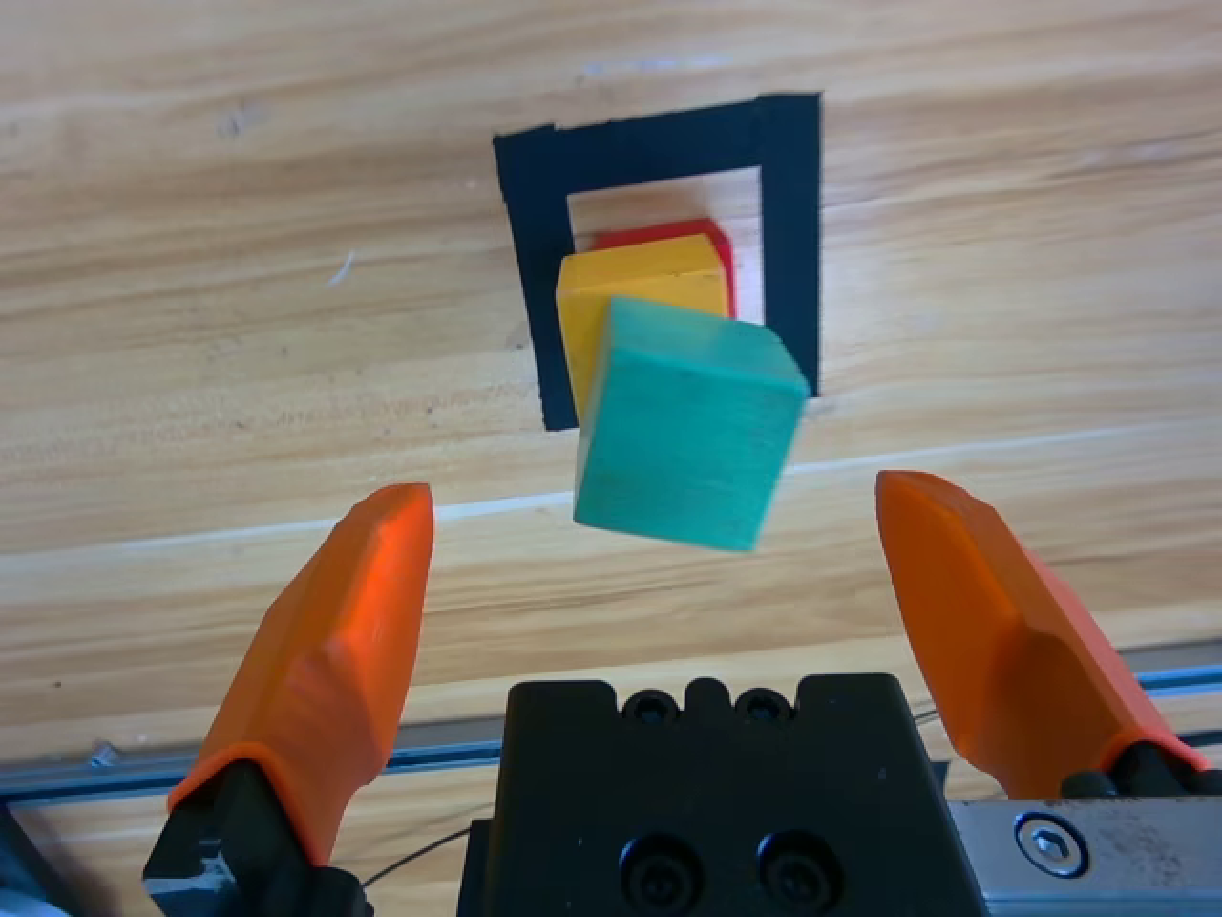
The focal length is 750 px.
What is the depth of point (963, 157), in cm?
23.8
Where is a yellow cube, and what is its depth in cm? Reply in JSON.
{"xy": [676, 272], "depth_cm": 17.9}
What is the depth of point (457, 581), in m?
0.314
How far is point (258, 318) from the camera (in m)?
0.260
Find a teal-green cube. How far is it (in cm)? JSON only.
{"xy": [697, 396], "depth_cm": 14.7}
